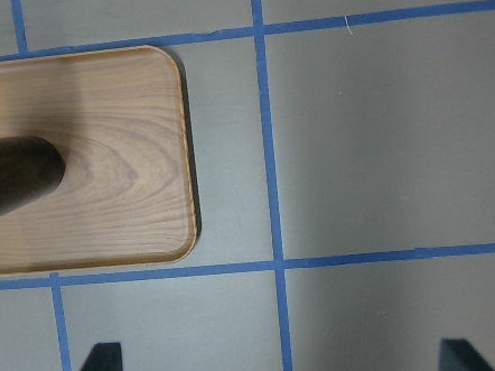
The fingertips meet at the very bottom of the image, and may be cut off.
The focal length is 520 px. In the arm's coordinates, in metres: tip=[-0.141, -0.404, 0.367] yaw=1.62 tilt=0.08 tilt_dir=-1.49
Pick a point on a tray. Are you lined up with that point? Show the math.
Tray: at (108, 107)
Where the gripper would land: (276, 184)
Error right in the picture ≈ -0.172 m
Error up in the picture ≈ 0.081 m
Picture right, in the arm's axes = (cos(yaw), sin(yaw)) = (cos(1.62), sin(1.62)) = (-0.049, 0.999)
Picture up, in the arm's axes = (-sin(yaw), cos(yaw)) = (-0.999, -0.049)
Move = error right × picture right + error up × picture up = -0.172 × (-0.049, 0.999) + 0.081 × (-0.999, -0.049) = (-0.072, -0.176) m
Target = tip + move = (-0.141, -0.404) + (-0.072, -0.176) = (-0.213, -0.580) m
Distance to move = √((-0.072)² + (-0.176)²) = 0.190 m
Lined up (within 0.02 m)? 0.190 ≥ 0.02, so no
